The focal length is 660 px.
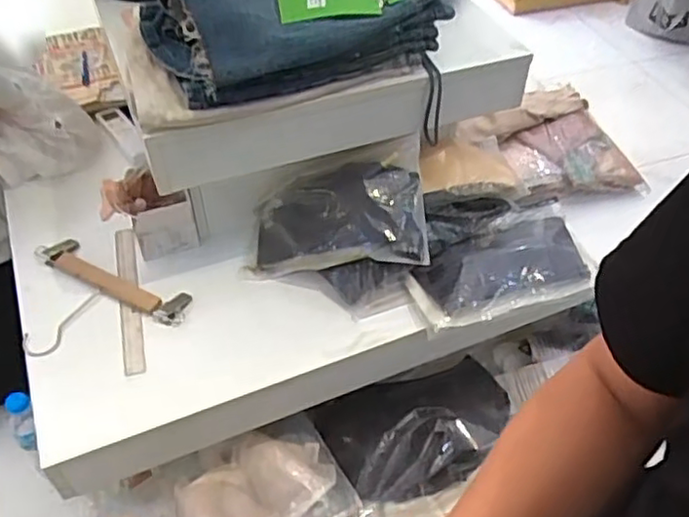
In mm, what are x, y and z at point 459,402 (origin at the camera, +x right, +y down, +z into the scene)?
(204, 254, 1153)

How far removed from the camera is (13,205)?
115.0cm

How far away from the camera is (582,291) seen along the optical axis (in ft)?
3.472

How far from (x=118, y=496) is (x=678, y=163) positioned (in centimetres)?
196.6

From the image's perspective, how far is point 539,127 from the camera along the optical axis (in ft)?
3.960

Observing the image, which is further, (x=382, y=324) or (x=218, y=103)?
(x=382, y=324)

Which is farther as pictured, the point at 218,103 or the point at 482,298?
the point at 482,298

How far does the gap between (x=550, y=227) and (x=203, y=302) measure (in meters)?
0.593

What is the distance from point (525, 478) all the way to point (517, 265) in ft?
2.252

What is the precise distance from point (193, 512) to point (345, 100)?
64.6 cm

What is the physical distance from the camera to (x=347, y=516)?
40.16 inches

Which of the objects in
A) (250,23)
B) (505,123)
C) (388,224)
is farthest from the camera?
(505,123)

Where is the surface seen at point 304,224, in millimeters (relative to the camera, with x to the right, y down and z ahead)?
(-62, -53, 1031)

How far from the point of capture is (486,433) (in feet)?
3.564

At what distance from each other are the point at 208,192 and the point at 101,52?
590 mm

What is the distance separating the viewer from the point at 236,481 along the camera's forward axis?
3.409 ft

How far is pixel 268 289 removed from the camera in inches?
42.07

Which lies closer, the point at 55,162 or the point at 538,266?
the point at 538,266

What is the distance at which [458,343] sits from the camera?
41.89 inches

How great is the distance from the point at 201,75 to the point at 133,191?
319 millimetres

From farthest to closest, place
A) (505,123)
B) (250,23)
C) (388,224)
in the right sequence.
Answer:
(505,123) > (388,224) > (250,23)

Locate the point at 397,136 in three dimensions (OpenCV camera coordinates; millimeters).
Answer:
(82, -189, 1014)

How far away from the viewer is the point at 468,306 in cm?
99.3
